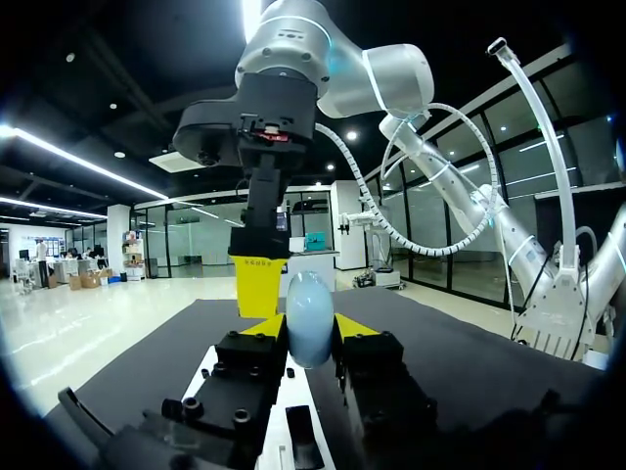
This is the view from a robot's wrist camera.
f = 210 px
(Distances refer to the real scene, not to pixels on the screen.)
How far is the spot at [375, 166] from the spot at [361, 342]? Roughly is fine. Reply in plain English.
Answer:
Somewhere around 4.8 m.
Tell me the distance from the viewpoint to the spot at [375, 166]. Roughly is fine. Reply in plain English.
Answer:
That's 4.4 m.
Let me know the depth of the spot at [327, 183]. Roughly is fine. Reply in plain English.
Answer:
It's roughly 4.9 m from the lens.
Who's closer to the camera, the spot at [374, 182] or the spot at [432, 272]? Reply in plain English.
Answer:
The spot at [432, 272], I think.
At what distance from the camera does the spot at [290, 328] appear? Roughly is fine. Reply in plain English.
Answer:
It's roughly 0.1 m from the lens.
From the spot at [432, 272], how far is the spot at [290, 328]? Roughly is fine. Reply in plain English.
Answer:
They're about 3.4 m apart.
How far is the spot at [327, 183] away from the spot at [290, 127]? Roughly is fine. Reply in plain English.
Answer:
Straight line: 5.0 m.
